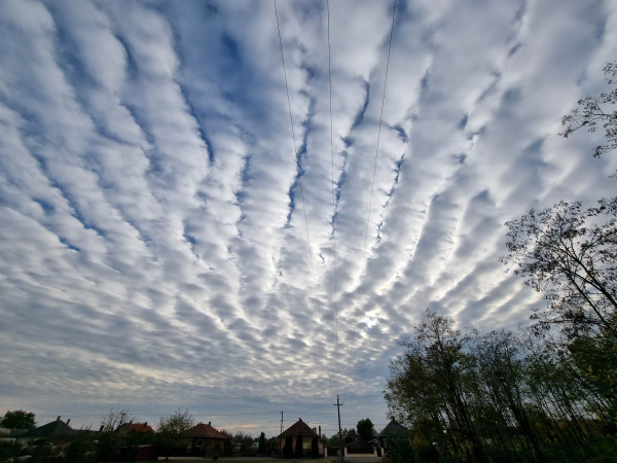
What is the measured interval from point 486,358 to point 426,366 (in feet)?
17.3

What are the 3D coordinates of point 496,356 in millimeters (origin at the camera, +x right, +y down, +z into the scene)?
(16533, 11007, 24766)

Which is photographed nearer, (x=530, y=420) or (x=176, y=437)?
(x=530, y=420)

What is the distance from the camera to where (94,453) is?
1074 inches

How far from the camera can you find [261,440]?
218 feet

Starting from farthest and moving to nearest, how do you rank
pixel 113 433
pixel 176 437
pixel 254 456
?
1. pixel 254 456
2. pixel 176 437
3. pixel 113 433

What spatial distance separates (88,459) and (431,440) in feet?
112

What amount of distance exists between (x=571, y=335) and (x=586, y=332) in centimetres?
108

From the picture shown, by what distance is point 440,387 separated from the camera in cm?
2411

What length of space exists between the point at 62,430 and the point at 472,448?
85.3 meters

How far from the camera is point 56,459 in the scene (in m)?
22.6

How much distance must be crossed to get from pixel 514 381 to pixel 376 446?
60134mm

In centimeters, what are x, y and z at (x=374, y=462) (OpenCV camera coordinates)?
(1030, 3585, 4366)

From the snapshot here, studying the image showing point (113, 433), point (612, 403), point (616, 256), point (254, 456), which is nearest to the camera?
point (616, 256)

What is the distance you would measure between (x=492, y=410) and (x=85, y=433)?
3752 cm

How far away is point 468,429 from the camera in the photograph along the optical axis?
81.0 feet

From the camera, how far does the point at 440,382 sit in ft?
79.9

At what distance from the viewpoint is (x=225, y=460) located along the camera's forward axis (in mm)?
43094

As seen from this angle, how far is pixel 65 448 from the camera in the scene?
24547mm

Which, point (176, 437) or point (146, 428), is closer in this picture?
point (176, 437)

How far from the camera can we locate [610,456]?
57.8 feet

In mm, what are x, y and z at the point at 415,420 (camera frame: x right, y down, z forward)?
(10398, 18260, 27203)

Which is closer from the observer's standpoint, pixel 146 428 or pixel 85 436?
pixel 85 436
